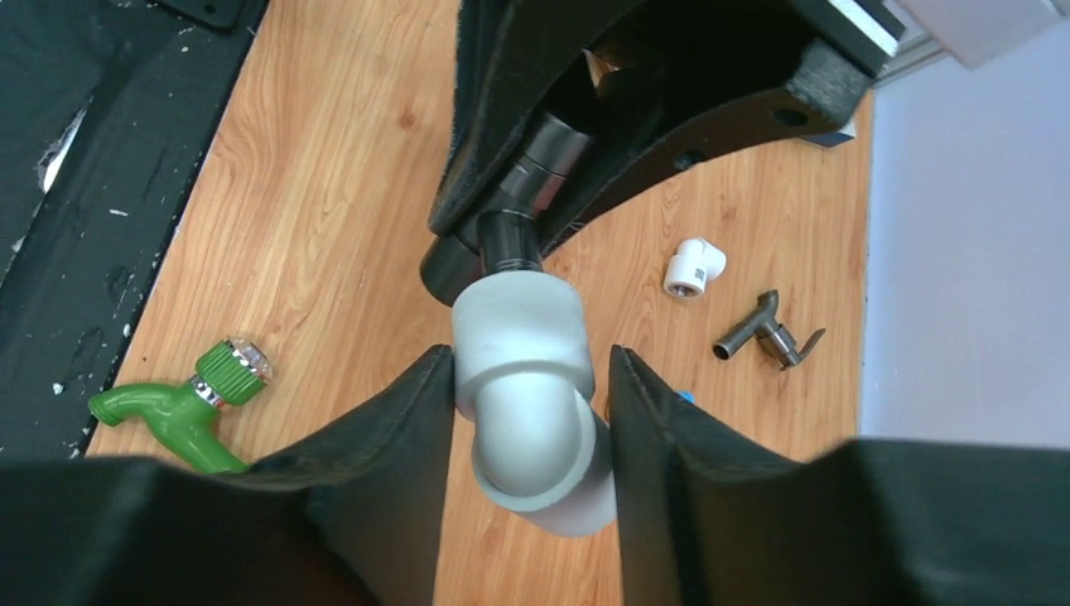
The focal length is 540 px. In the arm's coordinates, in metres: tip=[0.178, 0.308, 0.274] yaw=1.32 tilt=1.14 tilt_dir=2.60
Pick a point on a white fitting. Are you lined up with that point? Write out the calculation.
White fitting: at (521, 352)
Spot straight below the gripper: (507, 365)
Gap right in the image ≈ -0.009 m, after correcting for the viewing angle (in raw pixels, the point is right of the landing spot)
Gap up in the image ≈ 0.002 m
Image right, in the arm's axes = (cos(yaw), sin(yaw)) = (cos(1.32), sin(1.32)) = (0.248, 0.969)
Image up, in the arm's axes = (-sin(yaw), cos(yaw)) = (-0.969, 0.248)
Move = gap right × image right + gap up × image up = -0.009 × (0.248, 0.969) + 0.002 × (-0.969, 0.248) = (-0.004, -0.008) m
Goal = tip + move = (0.178, 0.308) + (-0.004, -0.008) = (0.174, 0.300) m
Distance to move = √((-0.004)² + (-0.008)²) = 0.009 m
Lined up (within 0.02 m)? 0.009 < 0.02, so yes
